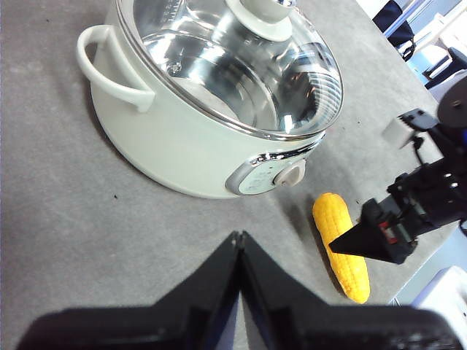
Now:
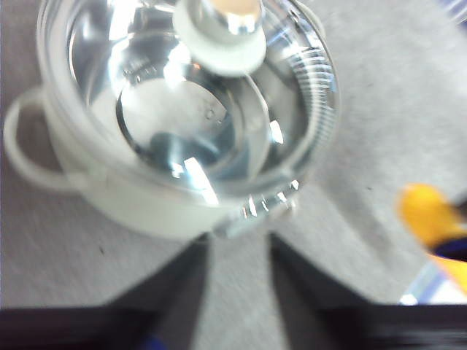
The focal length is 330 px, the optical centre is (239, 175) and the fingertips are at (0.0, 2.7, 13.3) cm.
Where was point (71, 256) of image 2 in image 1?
[87, 195]
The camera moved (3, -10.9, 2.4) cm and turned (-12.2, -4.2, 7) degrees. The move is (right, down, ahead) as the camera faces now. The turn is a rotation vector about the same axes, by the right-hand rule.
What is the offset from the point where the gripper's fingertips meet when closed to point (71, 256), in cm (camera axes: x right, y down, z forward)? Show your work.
In image 1: (87, 195)
Lens distortion: small
Corrected for the turn = (87, 195) rotated by (12.2, 4.2, -7) degrees = (114, 142)
Shift in y = 142 - 256 = -114 px
Pixels from centre = 142 - 175 = -33 px
Depth = (focal length × move down - pixels from centre × move ahead) / shift = (330 × (-10.9) - (-33) × 2.4) / (-114) = (-3597 - (-79.2)) / (-114) = -3517.8 / (-114) = 30.9 cm
Right of the camera ≈ -15.5 cm
Down from the camera ≈ 7.5 cm
Offset = (right, down, depth) - fingertips = (-15.5, 7.5, 30.9) - (0.0, 2.7, 13.3) = (-15.5, 4.8, 17.6) cm
If I closed now, would that point be between the fingertips? no
